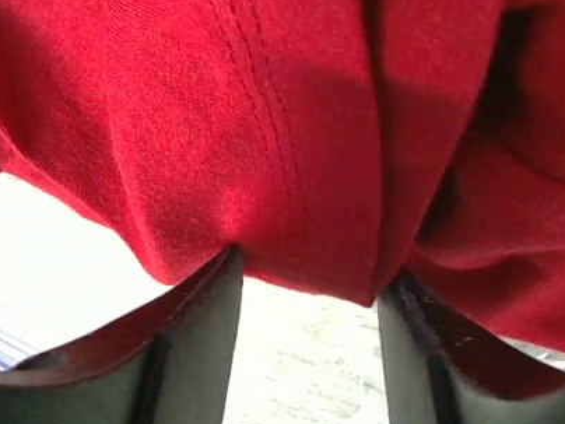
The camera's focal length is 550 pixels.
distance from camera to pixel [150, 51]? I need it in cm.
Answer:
Approx. 10.3 cm.
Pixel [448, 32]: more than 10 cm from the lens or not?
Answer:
Nope.
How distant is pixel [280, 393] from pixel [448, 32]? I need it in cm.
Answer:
Approx. 20.7 cm.
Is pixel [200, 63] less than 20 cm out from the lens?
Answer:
Yep.
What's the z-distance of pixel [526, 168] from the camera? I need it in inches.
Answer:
Approx. 3.4 in.
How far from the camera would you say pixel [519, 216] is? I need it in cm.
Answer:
Approx. 8.8 cm.
